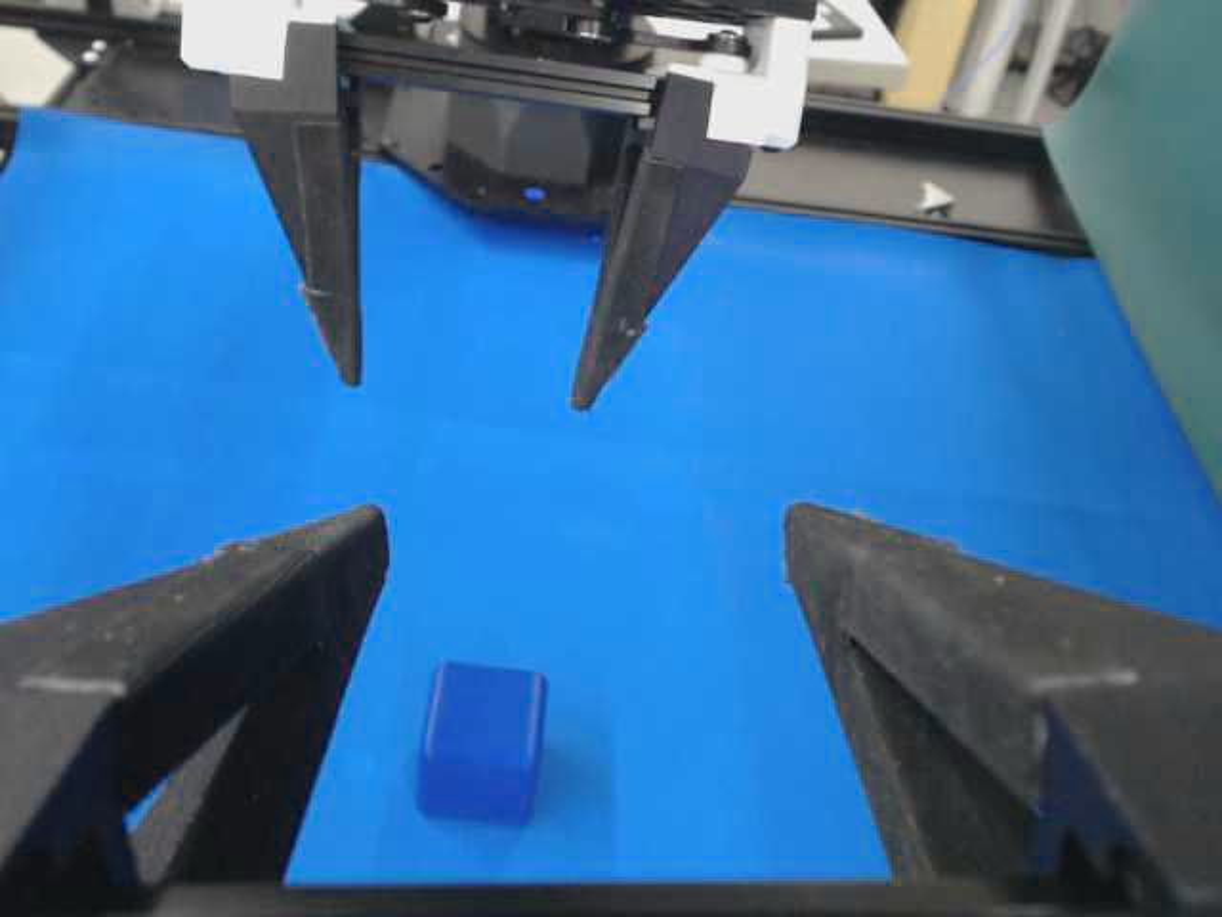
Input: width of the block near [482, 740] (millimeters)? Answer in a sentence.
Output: The block near [482, 740] is roughly 38 mm across.
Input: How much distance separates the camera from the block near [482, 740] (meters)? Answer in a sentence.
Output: The camera is separated from the block near [482, 740] by 0.405 m.
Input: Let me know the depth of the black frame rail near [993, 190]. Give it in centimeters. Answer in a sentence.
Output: The black frame rail near [993, 190] sits 85.9 cm from the camera.
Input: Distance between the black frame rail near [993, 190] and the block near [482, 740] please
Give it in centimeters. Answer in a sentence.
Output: In the real scene, the black frame rail near [993, 190] and the block near [482, 740] are separated by 61.9 cm, point to point.
